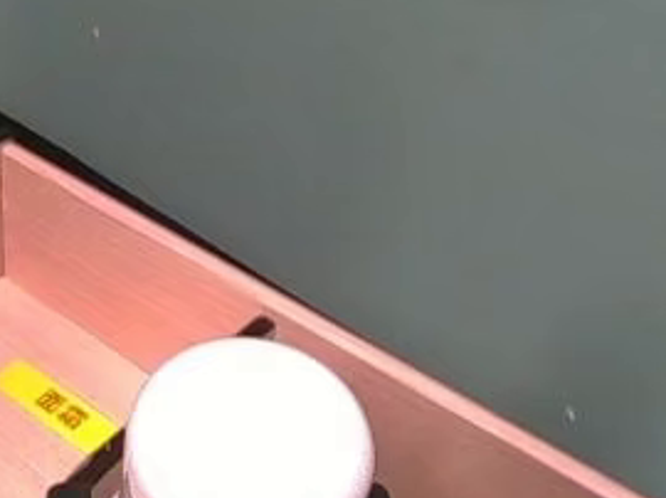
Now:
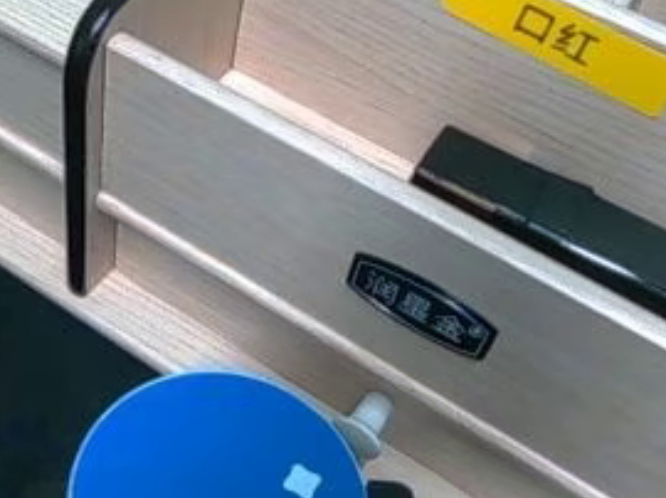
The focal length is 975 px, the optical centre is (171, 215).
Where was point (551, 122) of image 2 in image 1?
out of view
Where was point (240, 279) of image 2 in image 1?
out of view
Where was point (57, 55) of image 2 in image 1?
out of view
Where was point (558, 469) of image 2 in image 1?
out of view
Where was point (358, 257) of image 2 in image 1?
out of view
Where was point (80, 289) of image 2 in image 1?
out of view
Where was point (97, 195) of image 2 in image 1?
out of view
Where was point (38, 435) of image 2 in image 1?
out of view
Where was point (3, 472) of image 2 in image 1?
out of view
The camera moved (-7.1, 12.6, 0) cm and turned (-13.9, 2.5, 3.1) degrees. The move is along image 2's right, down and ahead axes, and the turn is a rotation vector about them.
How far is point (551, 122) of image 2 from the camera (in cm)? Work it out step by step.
Match in image 1: out of view, so can't triangulate
Depth by eye ≈ 20.9 cm
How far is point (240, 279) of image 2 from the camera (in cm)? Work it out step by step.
Match in image 1: out of view, so can't triangulate
Depth by eye ≈ 21.6 cm
